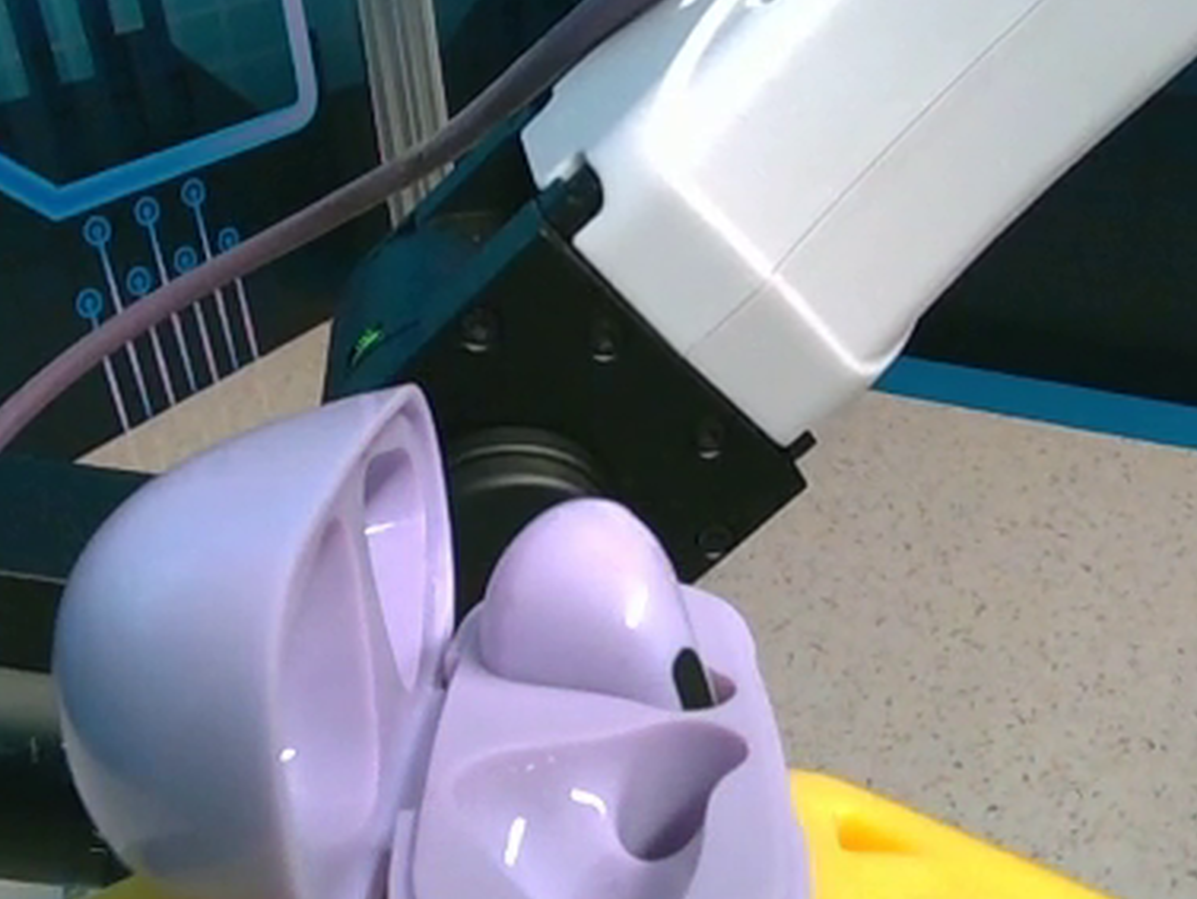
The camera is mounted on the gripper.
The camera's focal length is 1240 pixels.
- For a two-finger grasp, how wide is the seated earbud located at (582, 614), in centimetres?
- 1.2 centimetres
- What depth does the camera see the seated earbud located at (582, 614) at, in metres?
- It's about 0.074 metres away.
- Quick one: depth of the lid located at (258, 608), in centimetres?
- That's 5.6 centimetres.
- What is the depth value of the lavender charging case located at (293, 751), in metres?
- I'd say 0.057 metres.
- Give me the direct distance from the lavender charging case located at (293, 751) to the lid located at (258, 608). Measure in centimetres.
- Close to 0.7 centimetres.
